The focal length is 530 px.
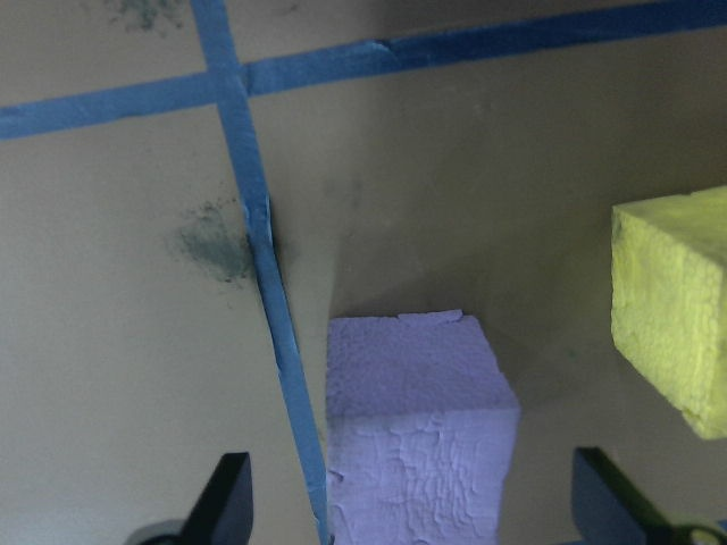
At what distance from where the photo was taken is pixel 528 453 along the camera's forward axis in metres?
0.236

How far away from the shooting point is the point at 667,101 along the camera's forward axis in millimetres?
177

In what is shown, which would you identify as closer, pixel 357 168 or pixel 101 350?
pixel 357 168

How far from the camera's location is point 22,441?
220 millimetres

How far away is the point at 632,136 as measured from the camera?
181 mm

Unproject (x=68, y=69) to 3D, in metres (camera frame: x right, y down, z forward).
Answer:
(-0.094, -0.063, 0.164)

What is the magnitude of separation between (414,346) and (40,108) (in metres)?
0.146

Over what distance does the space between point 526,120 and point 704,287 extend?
2.97 inches

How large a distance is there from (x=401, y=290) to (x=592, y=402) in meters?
0.101

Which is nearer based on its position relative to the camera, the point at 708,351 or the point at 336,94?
the point at 708,351

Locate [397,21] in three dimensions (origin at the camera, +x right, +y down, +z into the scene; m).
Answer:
(0.008, -0.077, 0.163)

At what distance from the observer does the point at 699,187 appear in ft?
0.622

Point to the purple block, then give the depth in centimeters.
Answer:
[415,436], 15.3 centimeters

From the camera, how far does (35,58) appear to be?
162mm

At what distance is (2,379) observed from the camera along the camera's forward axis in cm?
20.7

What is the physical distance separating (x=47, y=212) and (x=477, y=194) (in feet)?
0.493

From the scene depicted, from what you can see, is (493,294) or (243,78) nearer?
(243,78)

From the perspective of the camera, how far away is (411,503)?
16.3 centimetres
